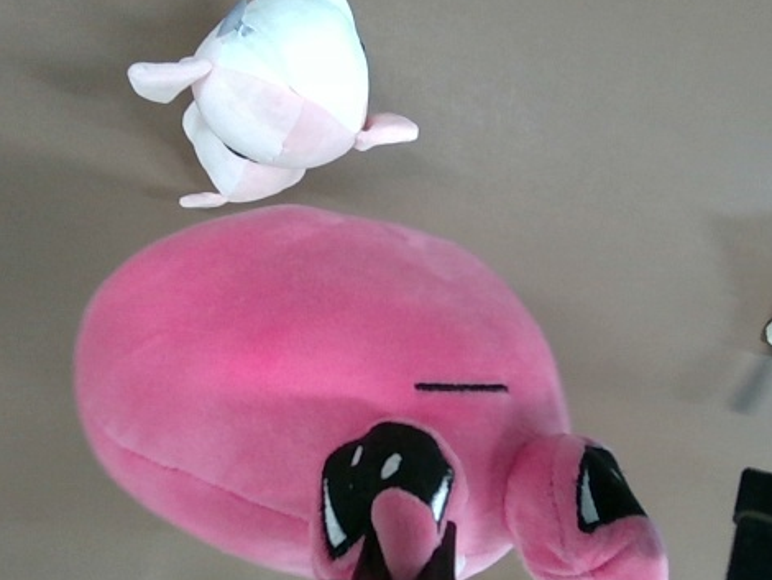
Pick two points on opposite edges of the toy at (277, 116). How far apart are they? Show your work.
Physical size: about 10.0 cm
Edge pixels: (233, 9), (302, 174)
Size in pixels = sqrt((302 - 233)^2 + (174 - 9)^2) = 179 px
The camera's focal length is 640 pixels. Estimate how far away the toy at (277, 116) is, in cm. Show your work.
Depth = focal length * physical size / size in pixels = 640 * 10.0 / 179 = 35.8 cm
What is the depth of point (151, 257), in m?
0.19
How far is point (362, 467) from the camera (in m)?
0.16
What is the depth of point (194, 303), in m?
0.19
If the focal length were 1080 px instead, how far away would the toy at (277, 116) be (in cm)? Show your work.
Depth = focal length * physical size / size in pixels = 1080 * 10.0 / 179 = 60.3 cm
